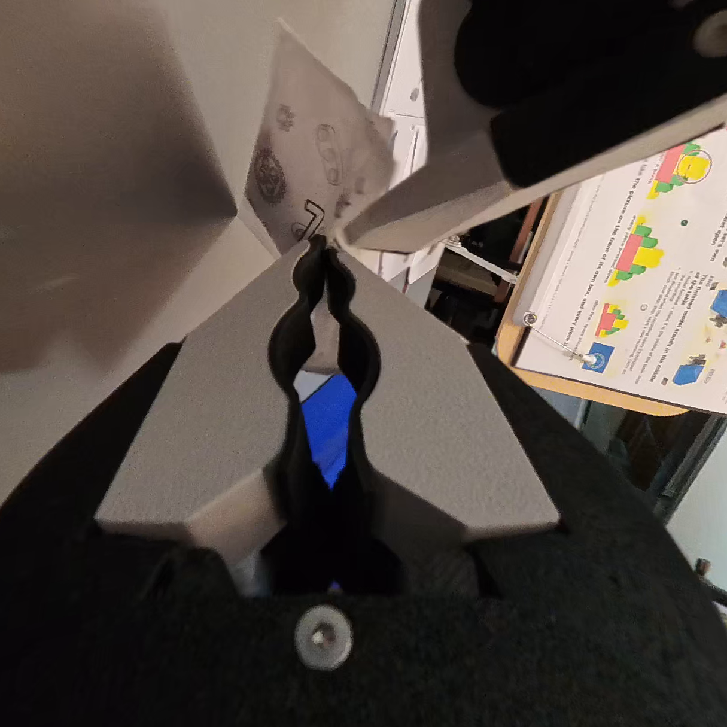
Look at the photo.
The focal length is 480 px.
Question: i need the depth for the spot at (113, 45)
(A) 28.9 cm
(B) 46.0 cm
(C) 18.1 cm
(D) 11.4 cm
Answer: (D) 11.4 cm

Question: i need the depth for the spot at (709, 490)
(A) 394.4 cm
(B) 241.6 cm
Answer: (A) 394.4 cm

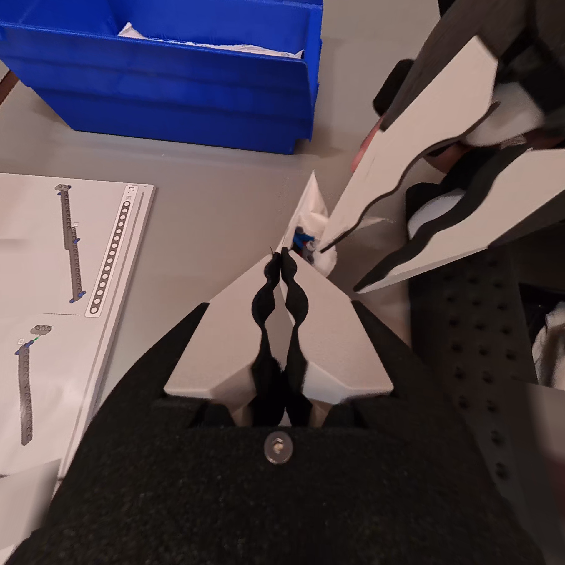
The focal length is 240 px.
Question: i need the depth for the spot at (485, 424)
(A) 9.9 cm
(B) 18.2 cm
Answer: (B) 18.2 cm

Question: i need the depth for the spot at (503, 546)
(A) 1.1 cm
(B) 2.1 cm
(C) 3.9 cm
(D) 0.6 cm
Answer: (C) 3.9 cm

